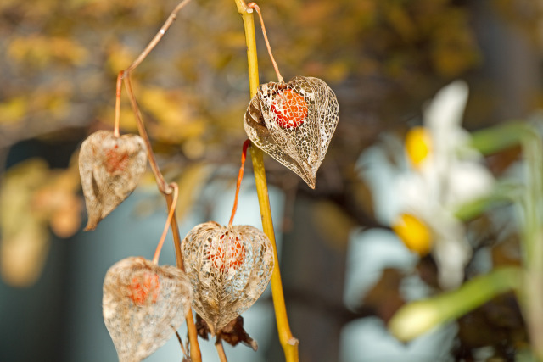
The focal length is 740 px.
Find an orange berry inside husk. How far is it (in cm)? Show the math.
Position in the image: (289, 108)
Edges: (282, 90), (296, 127)
Apparent span = √((296 − 282)² + (127 − 90)²) = 40 px
Physical span ≈ 1.7 cm
Depth = focal length × physical span ÷ apparent span = 740 × 1.7 ÷ 40 = 31.4 cm
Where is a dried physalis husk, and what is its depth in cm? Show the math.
Position in the image: (293, 123)
Edges: (282, 83), (313, 187)
Apparent span = √((313 − 282)² + (187 − 83)²) = 109 px
Physical span ≈ 4.6 cm
Depth = focal length × physical span ÷ apparent span = 740 × 4.6 ÷ 109 = 31.2 cm
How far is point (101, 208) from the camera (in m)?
0.31
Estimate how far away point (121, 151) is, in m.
0.31
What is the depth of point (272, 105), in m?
0.31
